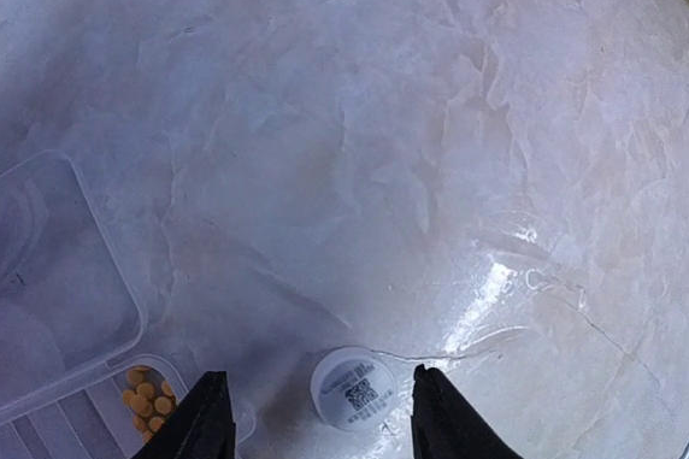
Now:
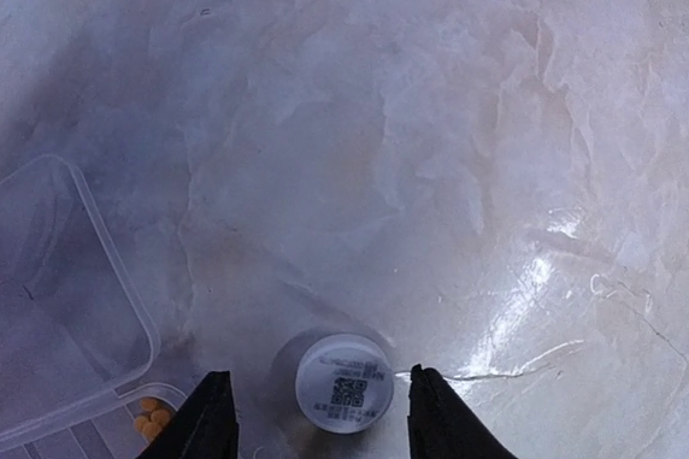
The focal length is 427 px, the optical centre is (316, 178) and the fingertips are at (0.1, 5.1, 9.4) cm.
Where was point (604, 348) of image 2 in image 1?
[540, 336]
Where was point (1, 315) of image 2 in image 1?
out of view
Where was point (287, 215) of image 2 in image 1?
[257, 211]
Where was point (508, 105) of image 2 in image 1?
[454, 120]
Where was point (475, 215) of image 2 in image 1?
[421, 215]
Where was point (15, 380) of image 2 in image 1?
[5, 361]
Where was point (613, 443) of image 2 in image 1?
[555, 425]
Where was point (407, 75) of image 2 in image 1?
[365, 92]
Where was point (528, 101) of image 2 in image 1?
[472, 117]
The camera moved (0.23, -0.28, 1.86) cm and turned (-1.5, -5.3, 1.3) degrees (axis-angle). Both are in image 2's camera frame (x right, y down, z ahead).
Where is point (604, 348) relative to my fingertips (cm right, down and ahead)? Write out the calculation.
In image 1: (540, 336)
Lens distortion: too large to triangulate
Depth by eye ~ 11.0 cm
Right of the camera ~ 9.4 cm
Down from the camera ~ 5.6 cm
Offset = (right, down, depth) - fingertips = (9.4, 5.6, 11.0) - (0.1, 5.1, 9.4) = (9.3, 0.5, 1.6) cm
Between the fingers? no
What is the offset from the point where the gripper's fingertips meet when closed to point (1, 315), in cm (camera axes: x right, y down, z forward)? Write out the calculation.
In image 1: out of view, so can't triangulate
Depth by eye ~ 11.1 cm
Right of the camera ~ -10.6 cm
Down from the camera ~ 4.6 cm
Offset = (right, down, depth) - fingertips = (-10.6, 4.6, 11.1) - (0.1, 5.1, 9.4) = (-10.7, -0.5, 1.7) cm
Between the fingers? no
